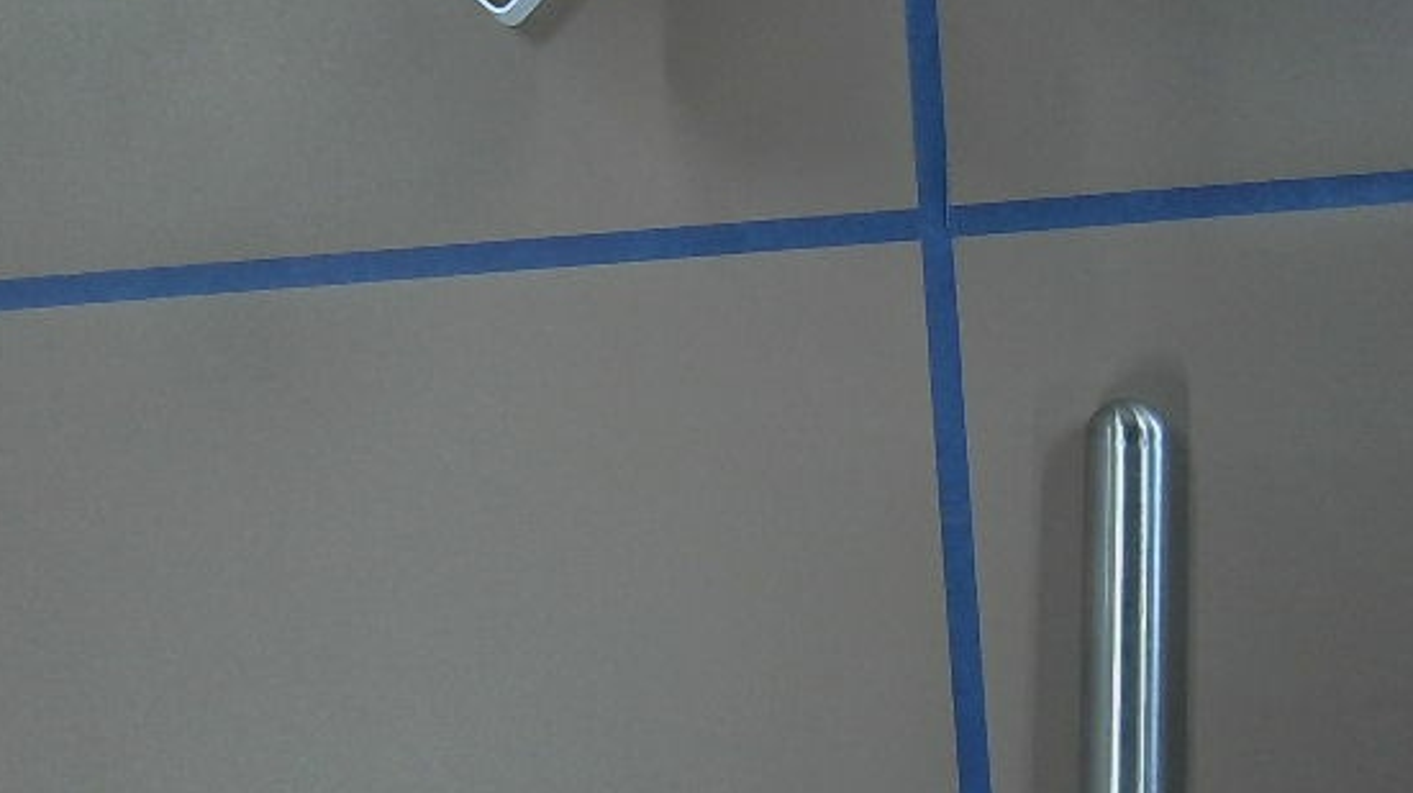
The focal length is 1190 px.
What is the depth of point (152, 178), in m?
0.38
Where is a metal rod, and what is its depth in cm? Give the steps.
Position in the image: (1124, 701)
Edges: (1082, 701), (1162, 703)
Size in the image = sqrt((1162 - 1082)^2 + (703 - 701)^2) = 80 px
True size: about 2.3 cm
Depth = focal length * true size / size in the image = 1190 * 2.3 / 80 = 34.2 cm
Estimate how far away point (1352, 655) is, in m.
0.37
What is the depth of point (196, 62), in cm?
38.2
